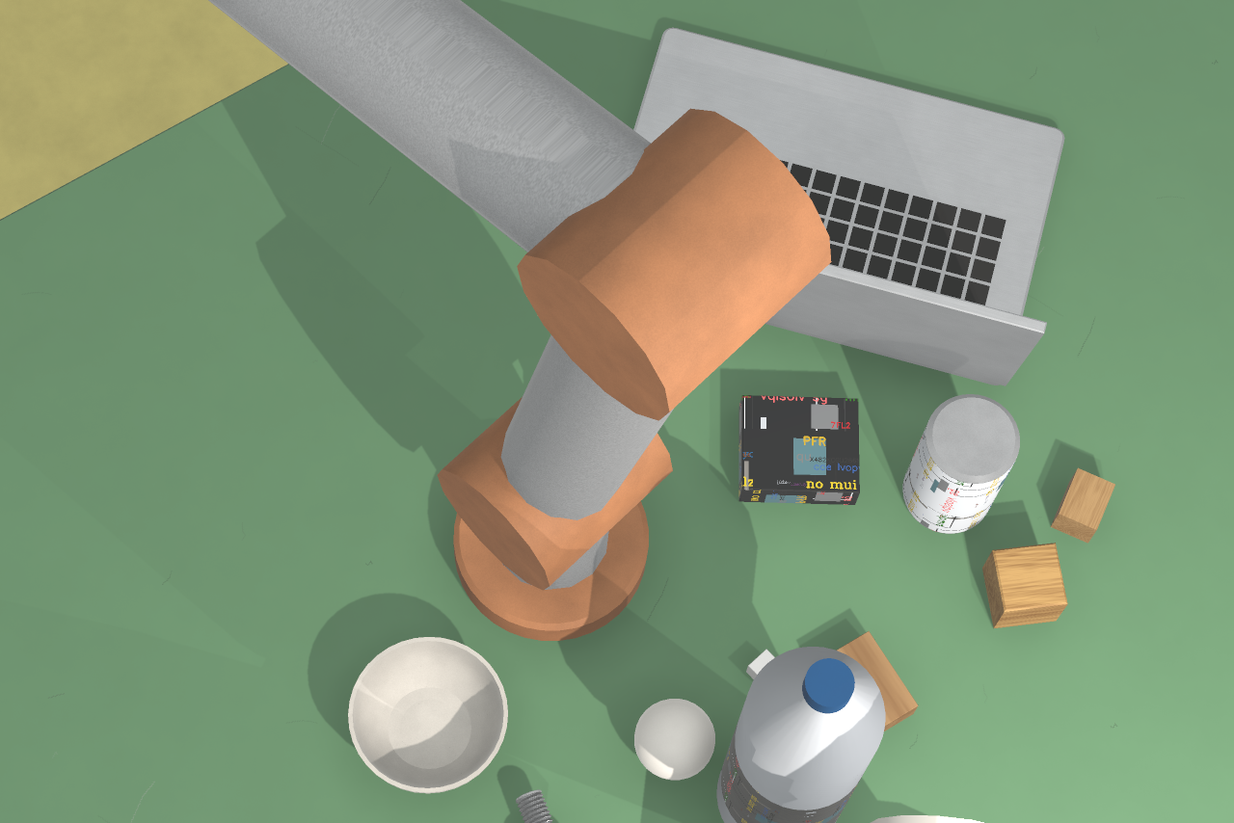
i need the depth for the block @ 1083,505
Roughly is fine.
6 feet
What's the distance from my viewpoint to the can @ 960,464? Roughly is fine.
6 feet
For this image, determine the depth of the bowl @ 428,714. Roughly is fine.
6 feet
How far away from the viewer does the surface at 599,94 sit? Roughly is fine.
7 feet
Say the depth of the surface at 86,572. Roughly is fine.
6 feet
